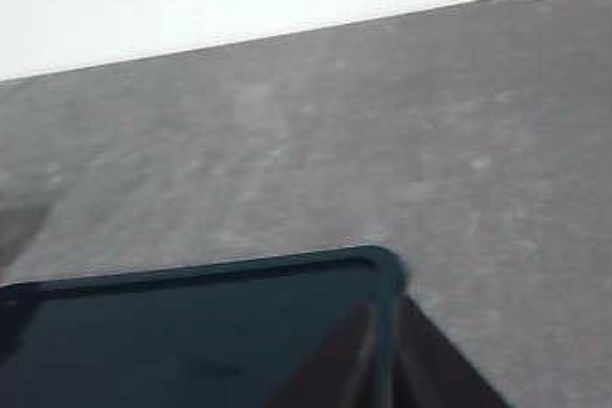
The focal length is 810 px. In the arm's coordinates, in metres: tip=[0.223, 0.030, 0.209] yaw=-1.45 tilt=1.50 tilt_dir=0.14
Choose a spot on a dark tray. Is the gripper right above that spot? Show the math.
Dark tray: at (132, 394)
Spot straight below the gripper: below the image
Error right in the image ≈ -0.175 m
Error up in the image ≈ 0.211 m
Image right, in the arm's axes = (cos(yaw), sin(yaw)) = (cos(-1.45), sin(-1.45)) = (0.121, -0.993)
Image up, in the arm's axes = (-sin(yaw), cos(yaw)) = (0.993, 0.121)
Move = error right × image right + error up × image up = -0.175 × (0.121, -0.993) + 0.211 × (0.993, 0.121) = (0.188, 0.199) m
New position = tip + move = (0.223, 0.030) + (0.188, 0.199) = (0.411, 0.229) m
Length of the move = √(0.188² + 0.199²) = 0.274 m
Lined up (within 0.02 m)? 0.274 ≥ 0.02, so no
